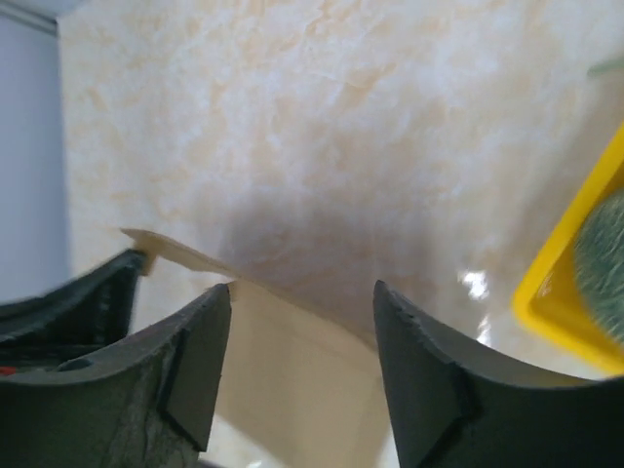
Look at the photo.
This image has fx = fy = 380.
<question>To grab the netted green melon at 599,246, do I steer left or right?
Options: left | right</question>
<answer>right</answer>
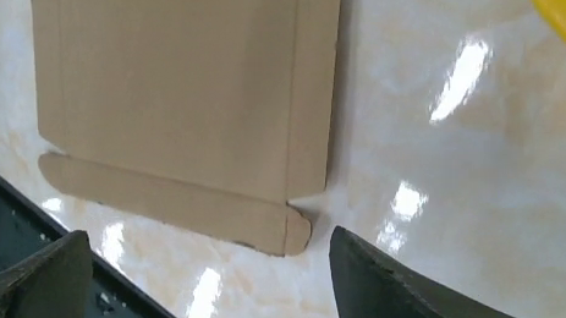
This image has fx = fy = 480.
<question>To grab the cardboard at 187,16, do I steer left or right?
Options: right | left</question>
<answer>left</answer>
